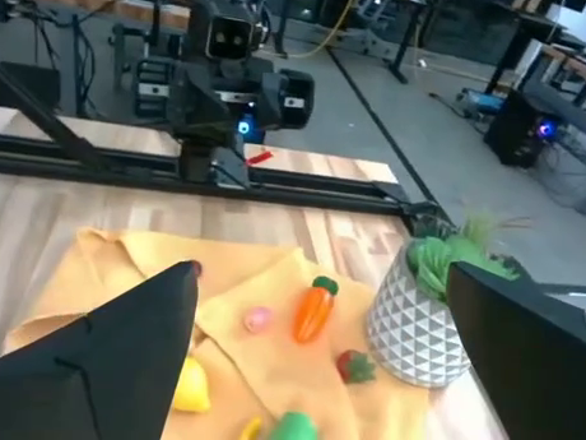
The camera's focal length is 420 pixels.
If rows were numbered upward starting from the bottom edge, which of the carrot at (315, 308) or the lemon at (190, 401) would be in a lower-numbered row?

the lemon

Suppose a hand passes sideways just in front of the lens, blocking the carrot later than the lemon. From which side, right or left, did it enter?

left

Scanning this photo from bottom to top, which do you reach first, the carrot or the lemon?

the lemon

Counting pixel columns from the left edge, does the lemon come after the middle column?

no

